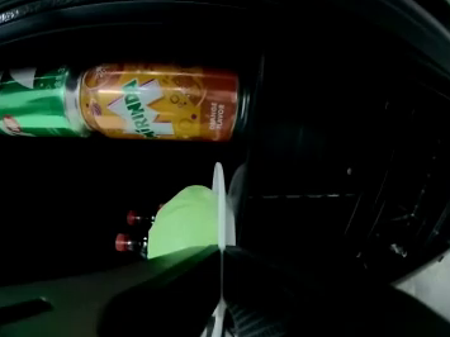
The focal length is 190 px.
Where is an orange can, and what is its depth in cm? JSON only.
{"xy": [160, 101], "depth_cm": 10.5}
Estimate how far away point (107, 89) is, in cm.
9.9
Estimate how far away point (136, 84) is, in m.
0.10
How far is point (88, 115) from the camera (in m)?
0.11
